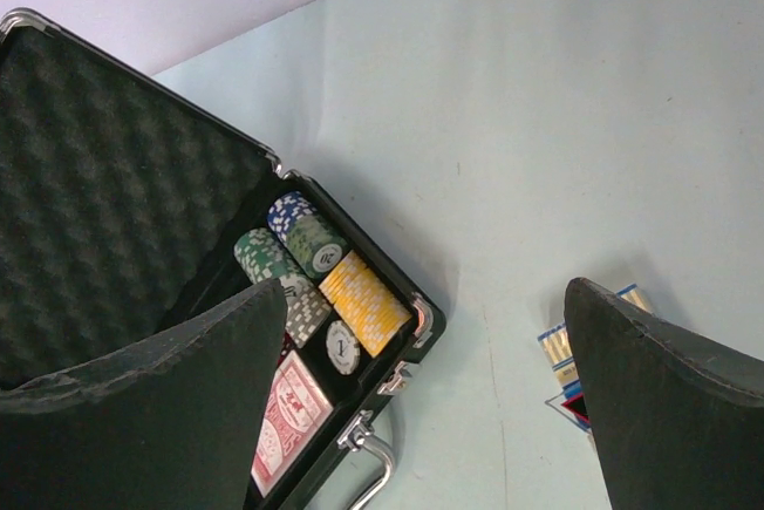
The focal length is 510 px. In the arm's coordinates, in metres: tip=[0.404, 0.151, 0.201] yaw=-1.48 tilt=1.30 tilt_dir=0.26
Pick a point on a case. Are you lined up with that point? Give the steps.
Case: pixel (76, 205)
Spot straight below the gripper: (600, 355)
Error right in the picture ≈ -0.338 m
Error up in the picture ≈ 0.122 m
Picture right, in the arm's axes = (cos(yaw), sin(yaw)) = (cos(-1.48), sin(-1.48)) = (0.091, -0.996)
Picture up, in the arm's axes = (-sin(yaw), cos(yaw)) = (0.996, 0.091)
Move = error right × picture right + error up × picture up = -0.338 × (0.091, -0.996) + 0.122 × (0.996, 0.091) = (0.091, 0.348) m
Target = tip + move = (0.404, 0.151) + (0.091, 0.348) = (0.495, 0.499) m
Length of the move = √(0.091² + 0.348²) = 0.360 m
Lined up (within 0.02 m)? 0.360 ≥ 0.02, so no
